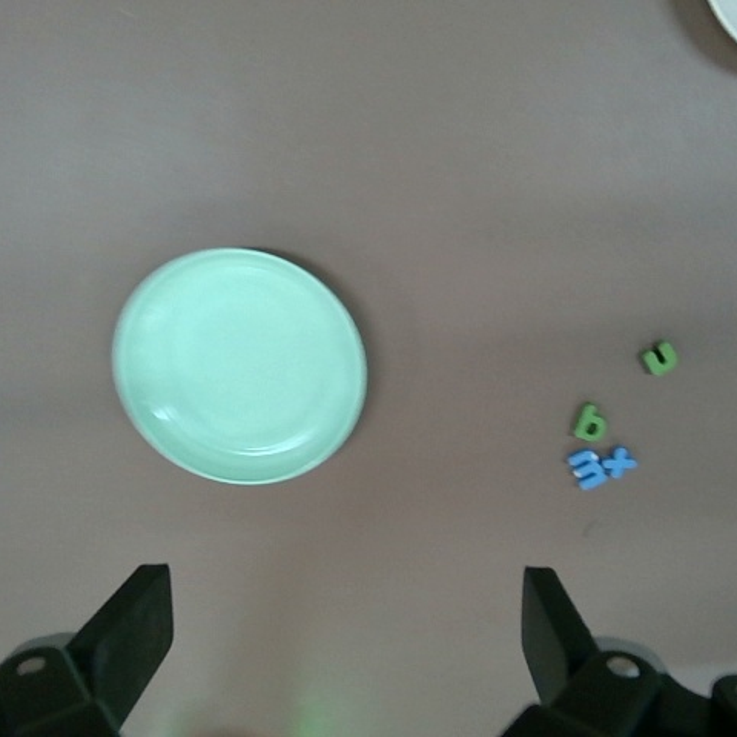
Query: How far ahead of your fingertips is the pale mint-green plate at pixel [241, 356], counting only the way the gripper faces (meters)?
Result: 0.340 meters.
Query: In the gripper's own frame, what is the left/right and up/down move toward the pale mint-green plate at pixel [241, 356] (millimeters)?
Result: 110 millimeters left, 48 millimeters up.
